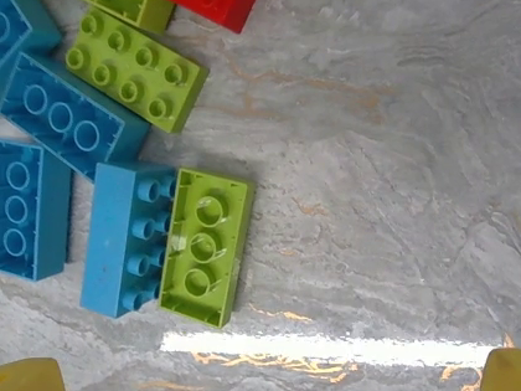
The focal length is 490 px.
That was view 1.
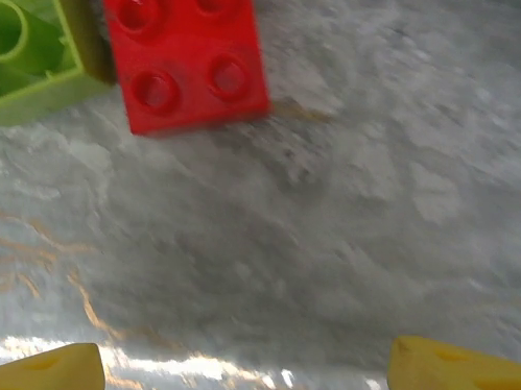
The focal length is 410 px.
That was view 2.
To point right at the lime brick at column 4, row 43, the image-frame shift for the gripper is up.
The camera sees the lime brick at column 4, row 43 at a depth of 3.6 in.
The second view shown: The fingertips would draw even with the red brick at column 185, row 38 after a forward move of 1.0 in.
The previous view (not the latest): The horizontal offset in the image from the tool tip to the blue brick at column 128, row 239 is 2.2 in to the left.
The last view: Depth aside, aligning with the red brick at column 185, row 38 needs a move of 0.5 in to the left and 2.6 in up.
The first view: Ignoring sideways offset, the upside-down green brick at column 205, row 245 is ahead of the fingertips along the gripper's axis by 4.4 in.
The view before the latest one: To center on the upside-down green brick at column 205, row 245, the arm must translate left.
